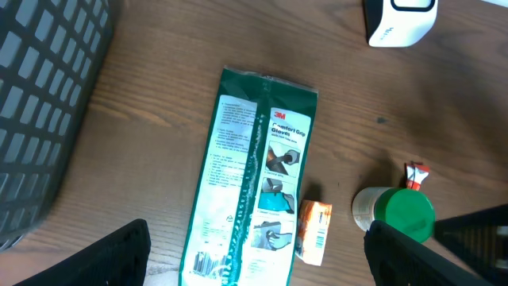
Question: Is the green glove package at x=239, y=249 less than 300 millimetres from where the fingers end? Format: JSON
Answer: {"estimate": true}

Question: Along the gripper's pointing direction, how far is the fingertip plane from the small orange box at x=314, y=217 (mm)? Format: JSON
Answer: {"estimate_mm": 177}

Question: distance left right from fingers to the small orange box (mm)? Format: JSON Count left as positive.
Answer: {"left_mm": -74}

